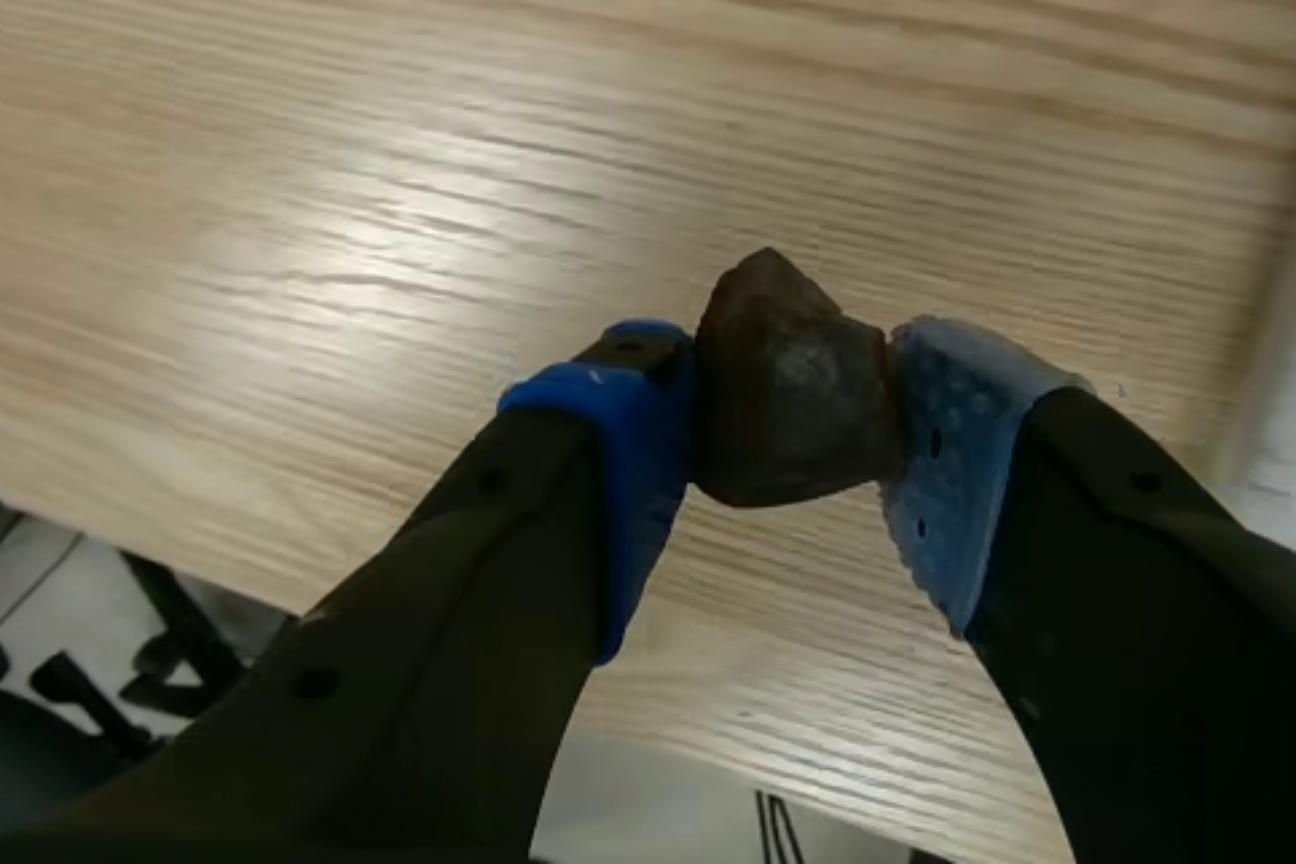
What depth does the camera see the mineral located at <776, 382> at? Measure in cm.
It's about 12.3 centimetres away.
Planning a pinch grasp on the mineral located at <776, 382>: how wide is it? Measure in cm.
Best guess: 2.4 centimetres.
